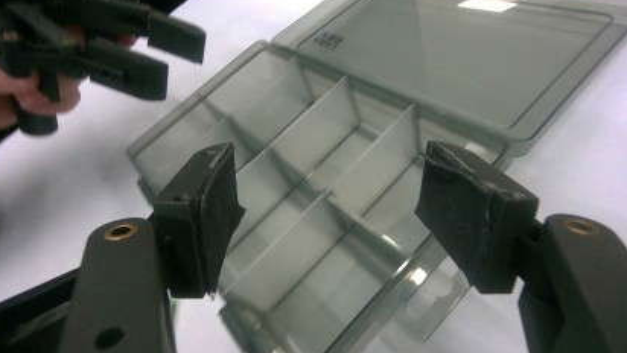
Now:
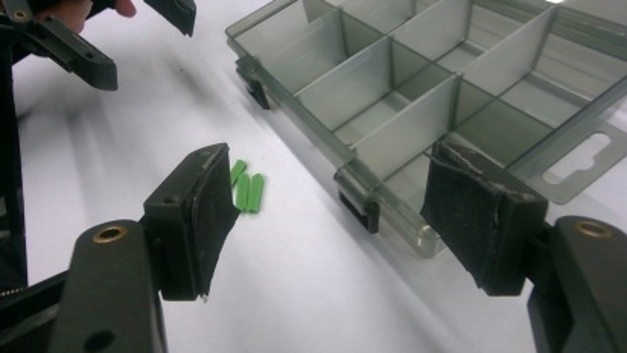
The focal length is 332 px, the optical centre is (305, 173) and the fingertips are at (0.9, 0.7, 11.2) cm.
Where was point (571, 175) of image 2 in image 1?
[433, 304]
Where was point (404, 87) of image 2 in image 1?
[302, 186]
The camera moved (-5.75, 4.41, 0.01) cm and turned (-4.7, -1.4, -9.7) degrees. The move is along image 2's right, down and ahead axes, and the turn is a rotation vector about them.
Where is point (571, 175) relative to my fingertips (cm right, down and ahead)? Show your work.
In image 1: (433, 304)
Lens distortion: small
Corrected for the turn = (433, 304) rotated by (4.7, 1.4, 9.7) degrees = (417, 294)
Disparity in x = 417 − 571 = -154 px
Pixels from centre = 417 − 305 = 112 px
Depth = (focal length × move right − pixels from centre × move ahead) / disparity = (332 × (-5.75) − 112 × 0.01) / (-154) = (-1909 − 1.12) / (-154) = -1910.12 / (-154) = 12.4 cm
Right of the camera ≈ 10.1 cm
Down from the camera ≈ 0.1 cm
From the fingertips = (right, down, depth) − fingertips = (10.1, 0.1, 12.4) − (0.9, 0.7, 11.2) = (9.2, -0.6, 1.2) cm
Between the fingers? no
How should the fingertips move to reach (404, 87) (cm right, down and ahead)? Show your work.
In image 1: (302, 186)
Lens distortion: small
Corrected for the turn = (302, 186) rotated by (4.7, 1.4, 9.7) degrees = (310, 159)
Disparity in x = 310 − 404 = -94 px
Pixels from centre = 310 − 305 = 5 px
Depth = (focal length × move right − pixels from centre × move ahead) / disparity = (332 × (-5.75) − 5 × 0.01) / (-94) = (-1909 − 0.05) / (-94) = -1909.05 / (-94) = 20.3 cm
Right of the camera = (x − centre x) × depth / focal length = (404 − 305) × 20.3 / 332 = 6.1 cm
Down from the camera = (y − centre y) × depth / focal length = (87 − 173) × 20.3 / 332 = -5.3 cm
From the fingertips = (right, down, depth) − fingertips = (6.1, -5.3, 20.3) − (0.9, 0.7, 11.2) = (5.2, -6.0, 9.1) cm
Between the fingers? no
